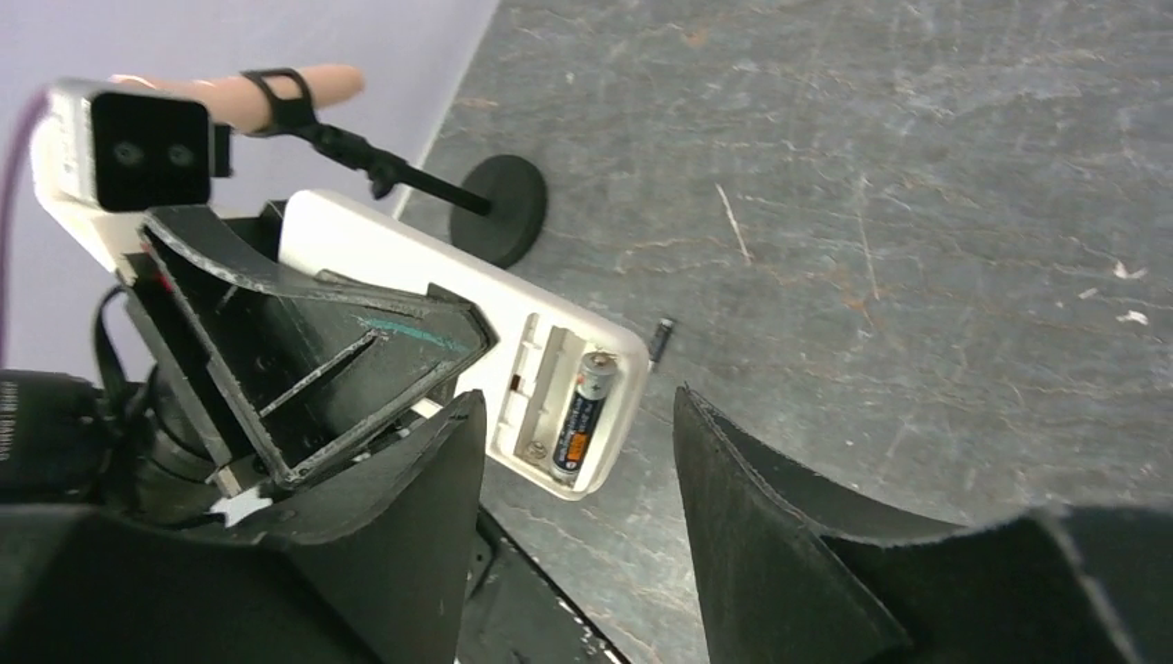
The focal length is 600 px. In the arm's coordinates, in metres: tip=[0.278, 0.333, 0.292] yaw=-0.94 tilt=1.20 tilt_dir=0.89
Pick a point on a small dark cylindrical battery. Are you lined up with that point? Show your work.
Small dark cylindrical battery: at (596, 367)
Going straight down, the gripper lands at: (612, 408)
Error right in the picture ~ 0.000 m
Error up in the picture ~ 0.010 m
Picture right, in the arm's axes = (cos(yaw), sin(yaw)) = (cos(-0.94), sin(-0.94)) = (0.590, -0.808)
Picture up, in the arm's axes = (-sin(yaw), cos(yaw)) = (0.808, 0.590)
Move = error right * picture right + error up * picture up = 0.000 * (0.590, -0.808) + 0.010 * (0.808, 0.590) = (0.008, 0.006) m
Goal = tip + move = (0.278, 0.333) + (0.008, 0.006) = (0.286, 0.339) m
Distance to move = sqrt(0.008**2 + 0.006**2) = 0.010 m
Lined up (within 0.02 m)? 0.010 < 0.02, so yes
